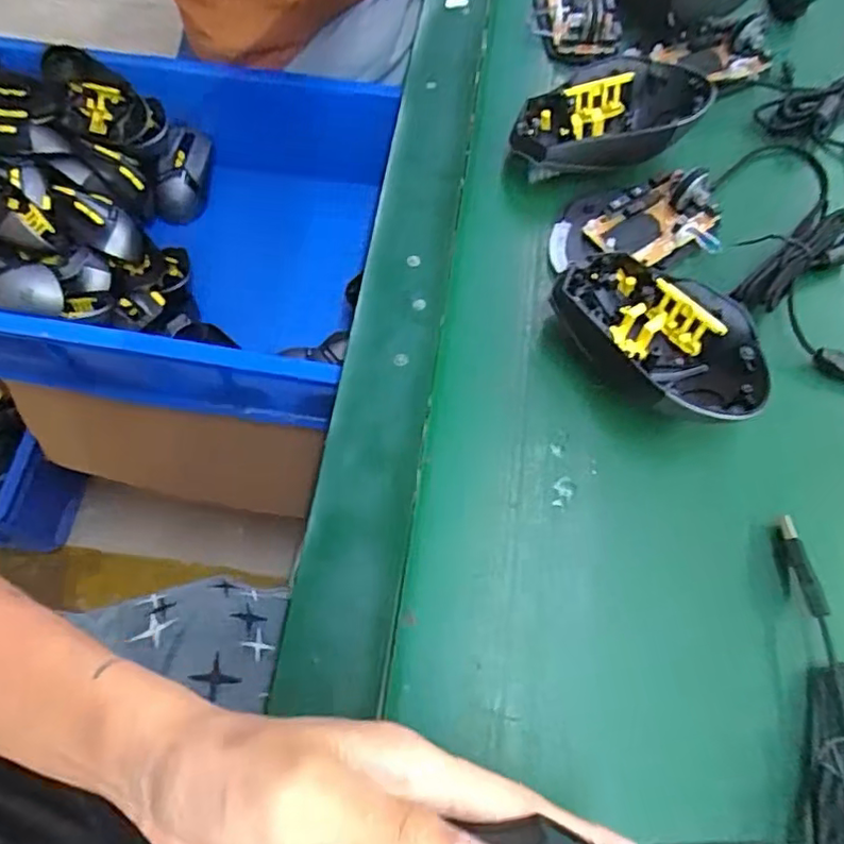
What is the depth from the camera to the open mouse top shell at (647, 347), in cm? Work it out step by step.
Opposite edges: (550, 295), (771, 382)
Real size across the line of sight ~ 12.7 cm
Size in pixels = sqrt((771 - 550)**2 + (382 - 295)**2) = 238 px
Focal length ~ 630 px
Distance from the camera = focal length * real size / size in pixels = 630 * 12.7 / 238 = 33.6 cm
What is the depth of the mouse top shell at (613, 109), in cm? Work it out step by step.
Opposite edges: (509, 146), (712, 85)
Real size across the line of sight ~ 13.5 cm
Size in pixels = sqrt((712 - 509)**2 + (146 - 85)**2) = 212 px
Distance from the camera = focal length * real size / size in pixels = 630 * 13.5 / 212 = 40.1 cm
